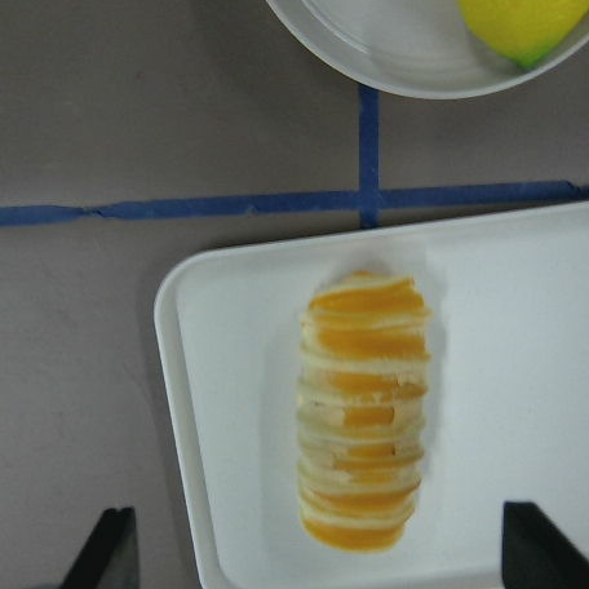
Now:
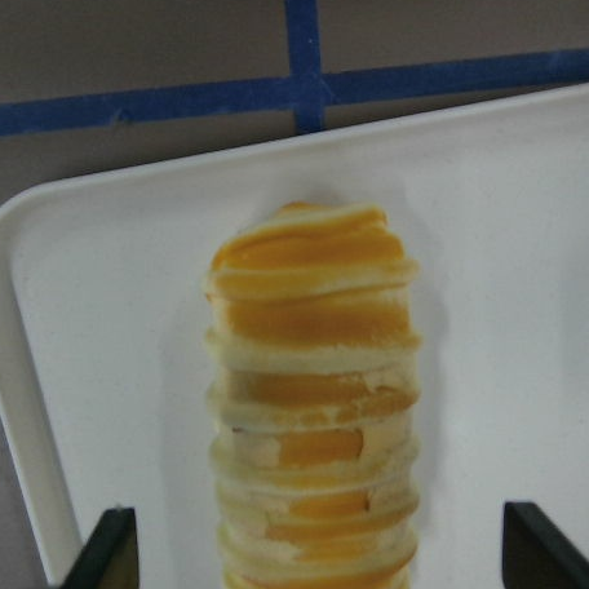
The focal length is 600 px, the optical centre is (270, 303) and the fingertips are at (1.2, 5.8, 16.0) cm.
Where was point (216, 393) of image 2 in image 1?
[305, 381]
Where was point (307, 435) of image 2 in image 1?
[361, 408]
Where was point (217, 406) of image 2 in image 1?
[305, 388]
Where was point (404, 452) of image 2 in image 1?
[418, 422]
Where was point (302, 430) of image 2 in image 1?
[359, 406]
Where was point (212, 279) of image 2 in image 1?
[309, 315]
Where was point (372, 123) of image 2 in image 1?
[409, 224]
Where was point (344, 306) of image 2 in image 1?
[388, 336]
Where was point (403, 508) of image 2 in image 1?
[414, 455]
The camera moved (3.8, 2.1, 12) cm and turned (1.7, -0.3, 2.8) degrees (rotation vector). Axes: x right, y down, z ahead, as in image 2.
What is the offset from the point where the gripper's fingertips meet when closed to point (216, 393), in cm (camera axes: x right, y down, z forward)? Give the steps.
Same point in image 1: (305, 381)
Lens distortion: small
With the camera's turn undone = (305, 381) rotated by (-1.7, 0.3, -2.8) degrees = (313, 397)
Disparity in x = 313 − 216 = 97 px
Pixels from centre = 313 − 270 = 43 px
Depth = (focal length × move right − pixels from centre × move ahead) ÷ disparity = (600 × 3.8 − 43 × 12) ÷ 97 = (2280 − 516) ÷ 97 = 1764 ÷ 97 = 18.2 cm
Right of the camera = (x − centre x) × depth ÷ focal length = (216 − 270) × 18.2 ÷ 600 = -1.6 cm
Down from the camera = (y − centre y) × depth ÷ focal length = (393 − 303) × 18.2 ÷ 600 = 2.7 cm
From the fingertips = (right, down, depth) − fingertips = (-1.6, 2.7, 18.2) − (1.2, 5.8, 16.0) = (-2.8, -3.1, 2.2) cm
Between the fingers? no
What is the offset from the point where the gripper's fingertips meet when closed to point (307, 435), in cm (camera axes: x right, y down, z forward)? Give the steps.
Same point in image 1: (361, 408)
Lens distortion: small
With the camera's turn undone = (361, 408) rotated by (-1.7, 0.3, -2.8) degrees = (370, 422)
Disparity in x = 370 − 307 = 63 px
Pixels from centre = 370 − 270 = 100 px
Depth = (focal length × move right − pixels from centre × move ahead) ÷ disparity = (600 × 3.8 − 100 × 12) ÷ 63 = (2280 − 1200) ÷ 63 = 1080 ÷ 63 = 17.1 cm
Right of the camera = (x − centre x) × depth ÷ focal length = (307 − 270) × 17.1 ÷ 600 = 1.1 cm
Down from the camera = (y − centre y) × depth ÷ focal length = (435 − 303) × 17.1 ÷ 600 = 3.8 cm
From the fingertips = (right, down, depth) − fingertips = (1.1, 3.8, 17.1) − (1.2, 5.8, 16.0) = (-0.1, -2.0, 1.1) cm
Between the fingers? no
